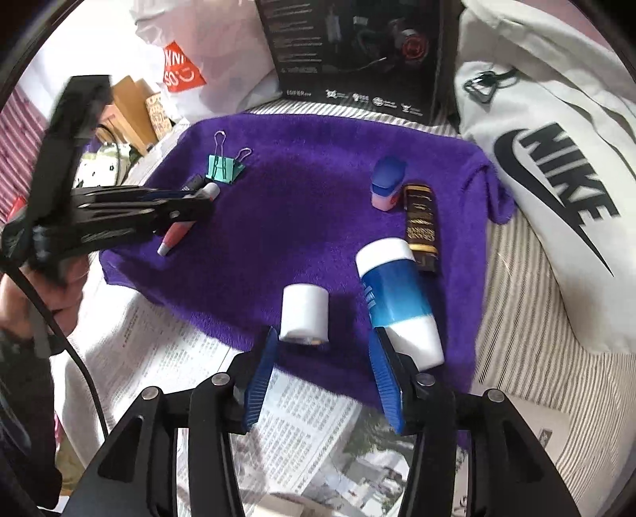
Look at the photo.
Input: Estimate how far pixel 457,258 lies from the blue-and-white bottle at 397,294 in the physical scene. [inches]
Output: 2.3
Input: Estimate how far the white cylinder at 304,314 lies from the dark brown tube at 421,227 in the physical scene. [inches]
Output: 4.1
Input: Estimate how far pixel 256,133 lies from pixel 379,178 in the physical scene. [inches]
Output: 6.3
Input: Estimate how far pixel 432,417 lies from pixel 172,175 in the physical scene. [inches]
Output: 12.6
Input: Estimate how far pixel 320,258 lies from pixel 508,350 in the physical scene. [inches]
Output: 6.2
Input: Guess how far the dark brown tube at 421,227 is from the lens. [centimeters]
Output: 16.5
